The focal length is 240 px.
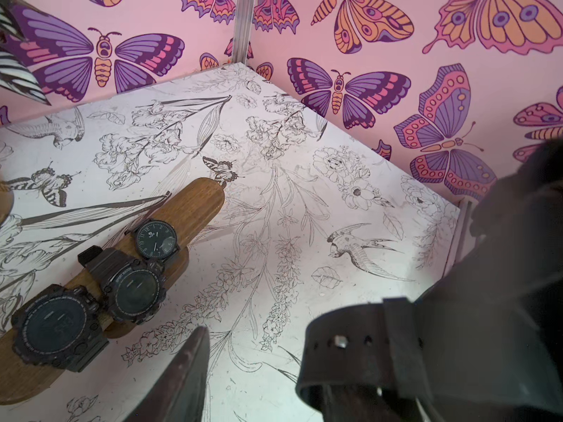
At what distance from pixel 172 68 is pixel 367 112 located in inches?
20.30

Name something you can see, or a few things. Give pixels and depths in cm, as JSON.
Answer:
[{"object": "slim black analogue watch", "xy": [157, 240], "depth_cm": 24.2}, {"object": "chunky round black digital watch", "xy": [133, 293], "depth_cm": 20.5}, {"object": "stand", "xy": [194, 205], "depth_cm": 28.5}]

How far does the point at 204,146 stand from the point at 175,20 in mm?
320

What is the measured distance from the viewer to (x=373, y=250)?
1.421 ft

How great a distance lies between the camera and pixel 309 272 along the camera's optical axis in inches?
14.62

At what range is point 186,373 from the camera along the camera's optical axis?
6.8 centimetres

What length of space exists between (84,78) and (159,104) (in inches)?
5.67

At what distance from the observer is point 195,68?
2.142 ft

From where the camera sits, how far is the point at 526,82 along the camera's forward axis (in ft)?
1.445

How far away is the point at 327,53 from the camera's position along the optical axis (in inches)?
23.69

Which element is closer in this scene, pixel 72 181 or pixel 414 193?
pixel 72 181

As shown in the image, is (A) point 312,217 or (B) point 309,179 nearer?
(A) point 312,217

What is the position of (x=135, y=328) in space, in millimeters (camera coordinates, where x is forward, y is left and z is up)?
(266, 170, -128)

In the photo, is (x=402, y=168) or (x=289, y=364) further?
(x=402, y=168)

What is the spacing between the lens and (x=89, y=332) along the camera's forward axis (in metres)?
0.180

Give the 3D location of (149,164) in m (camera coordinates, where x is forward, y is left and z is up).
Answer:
(0.404, 0.235, 0.077)

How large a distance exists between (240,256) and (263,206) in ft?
0.336

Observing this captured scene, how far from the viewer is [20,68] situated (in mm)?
226
